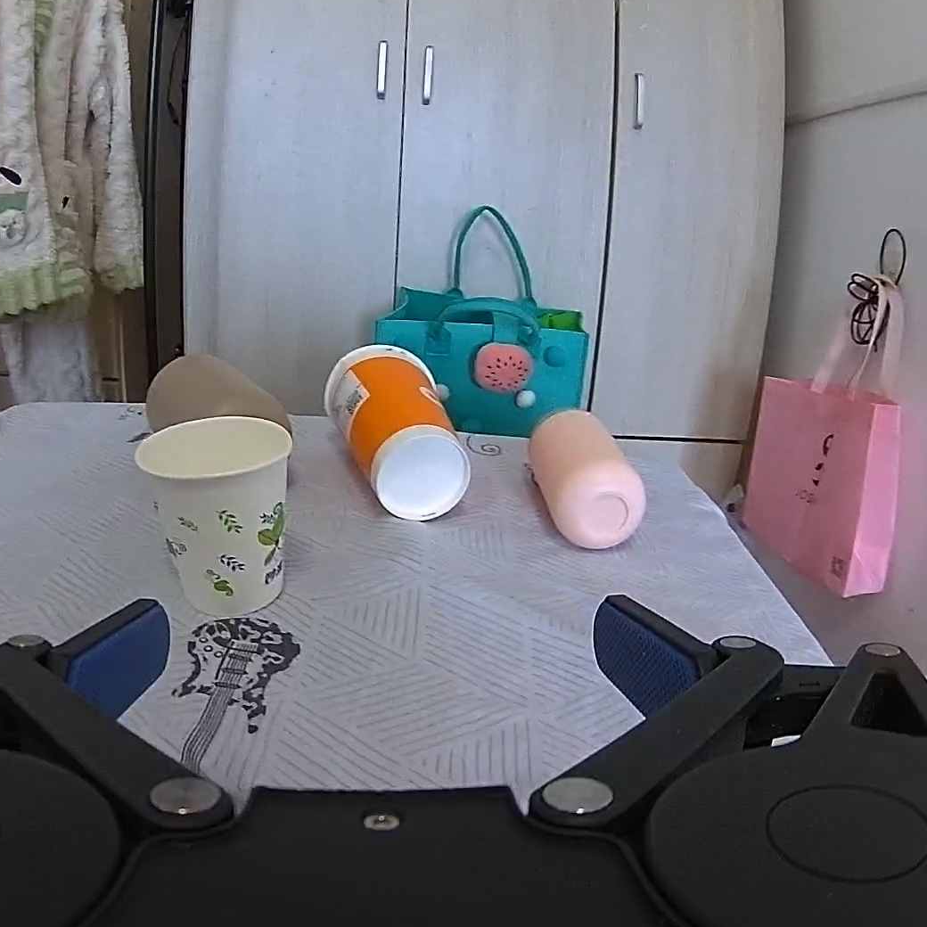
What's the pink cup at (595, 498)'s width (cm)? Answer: About 5.6 centimeters, judging by the image.
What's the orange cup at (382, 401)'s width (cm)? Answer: About 6.6 centimeters, judging by the image.
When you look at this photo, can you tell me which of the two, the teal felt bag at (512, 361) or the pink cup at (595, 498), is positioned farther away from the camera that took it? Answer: Farther: the teal felt bag
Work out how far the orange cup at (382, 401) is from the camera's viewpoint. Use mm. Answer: Close to 430 millimeters.
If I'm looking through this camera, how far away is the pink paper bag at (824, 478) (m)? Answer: Roughly 0.783 meters from the viewpoint.
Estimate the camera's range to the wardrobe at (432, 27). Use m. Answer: 0.895 meters.
